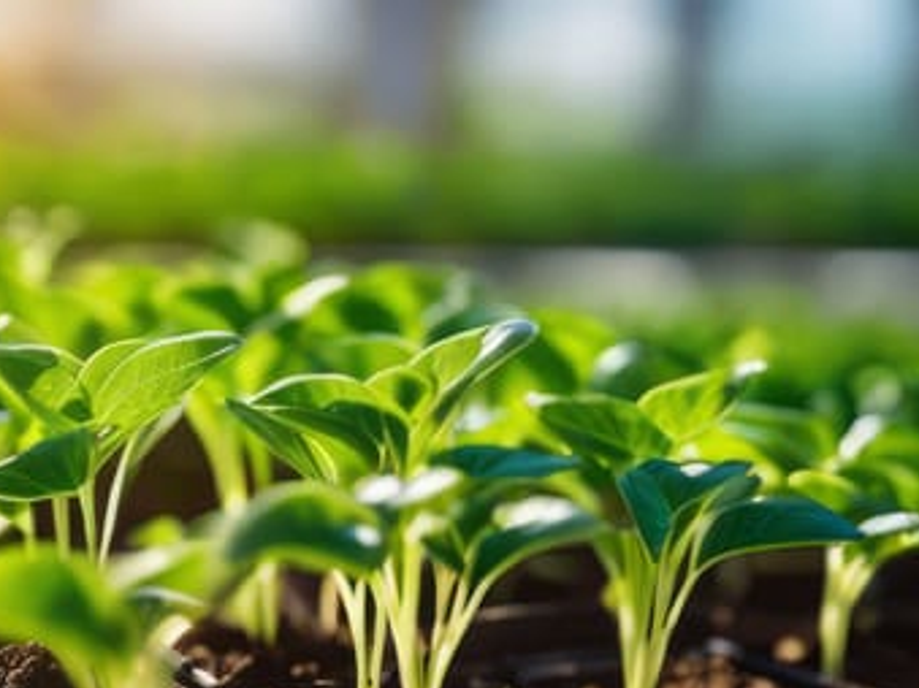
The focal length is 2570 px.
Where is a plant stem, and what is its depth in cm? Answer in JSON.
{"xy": [841, 605], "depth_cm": 47.0}
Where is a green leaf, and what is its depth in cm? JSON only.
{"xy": [44, 605], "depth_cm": 32.3}
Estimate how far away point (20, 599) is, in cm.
32.1
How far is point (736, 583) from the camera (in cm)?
58.2
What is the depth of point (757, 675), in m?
0.462
